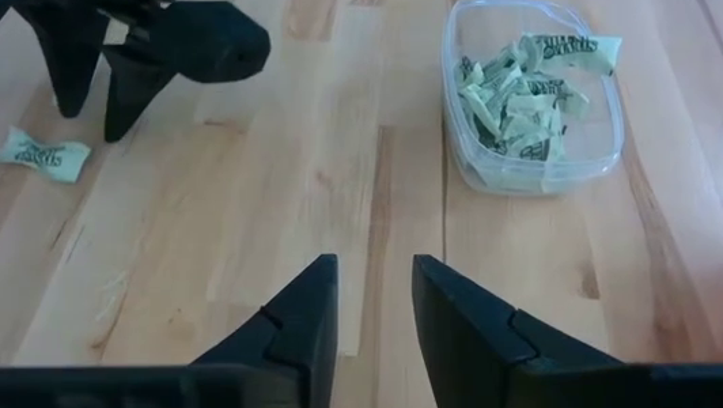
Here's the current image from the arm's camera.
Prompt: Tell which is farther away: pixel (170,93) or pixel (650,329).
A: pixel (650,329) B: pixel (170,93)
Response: B

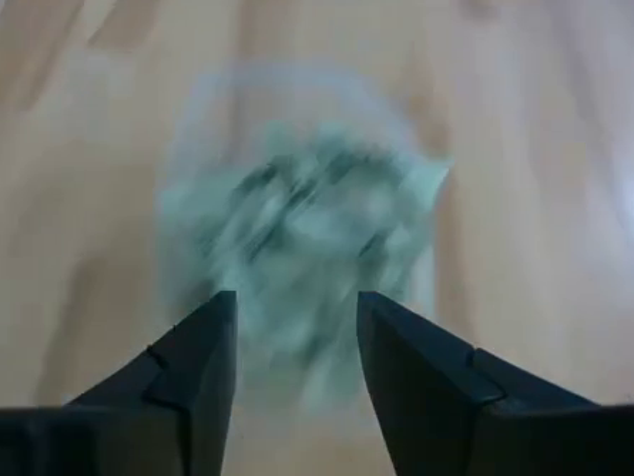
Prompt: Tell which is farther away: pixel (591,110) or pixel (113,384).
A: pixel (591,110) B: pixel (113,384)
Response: A

